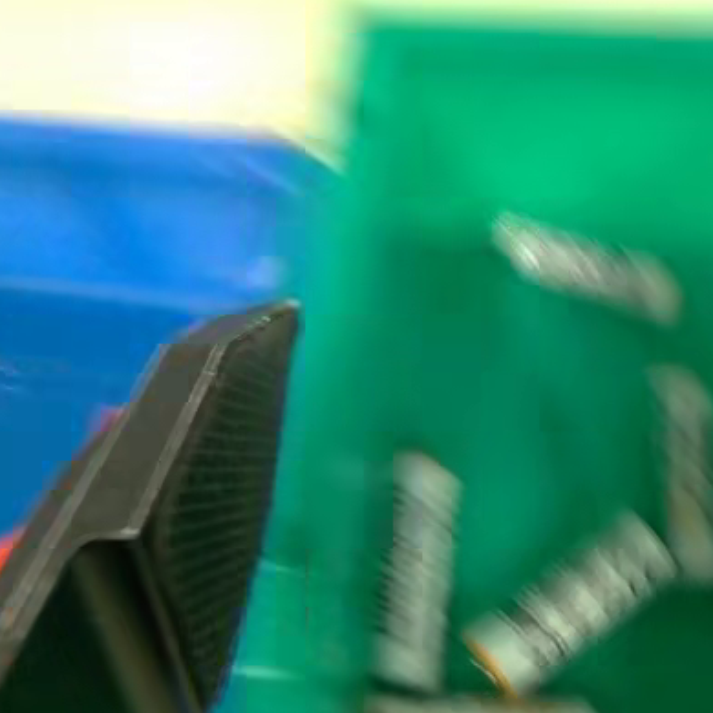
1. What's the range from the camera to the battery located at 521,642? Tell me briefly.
158 mm or so.
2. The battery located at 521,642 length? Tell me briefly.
around 50 mm
